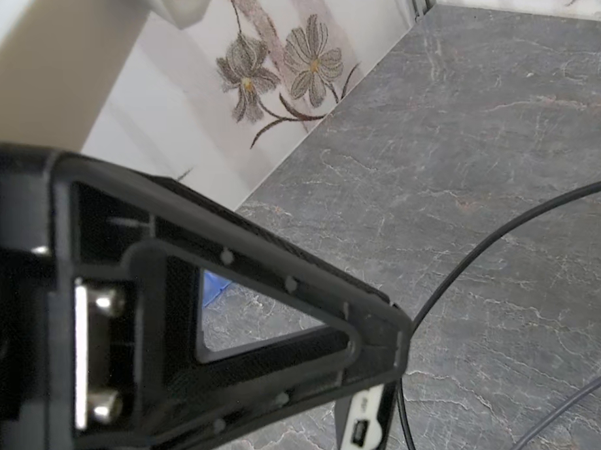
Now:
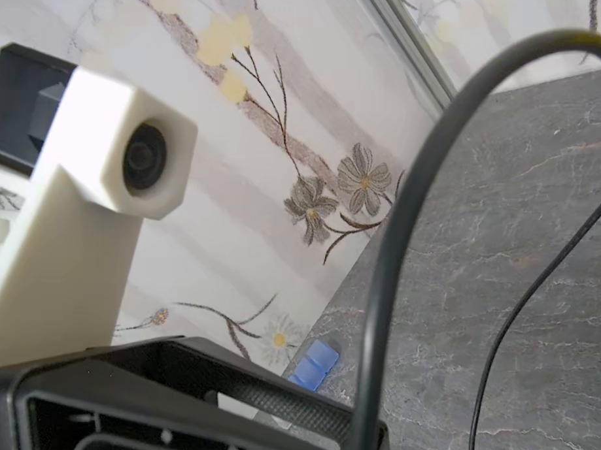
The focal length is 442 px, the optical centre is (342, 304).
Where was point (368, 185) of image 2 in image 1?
[317, 69]
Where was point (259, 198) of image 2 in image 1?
[187, 47]
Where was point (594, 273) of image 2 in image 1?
[536, 237]
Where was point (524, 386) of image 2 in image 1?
[446, 333]
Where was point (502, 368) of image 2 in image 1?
[429, 311]
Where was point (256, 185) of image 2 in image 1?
[187, 28]
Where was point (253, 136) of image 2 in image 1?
out of view
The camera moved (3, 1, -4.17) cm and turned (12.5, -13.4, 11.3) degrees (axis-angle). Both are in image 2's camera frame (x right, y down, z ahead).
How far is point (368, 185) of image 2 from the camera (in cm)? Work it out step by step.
In image 1: (317, 69)
Lens distortion: small, but non-square pixels can throw off triangulation
Depth by eye ≈ 75.6 cm
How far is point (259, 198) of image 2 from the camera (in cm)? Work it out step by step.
In image 1: (187, 47)
Lens distortion: small, but non-square pixels can throw off triangulation
Depth by eye ≈ 66.7 cm
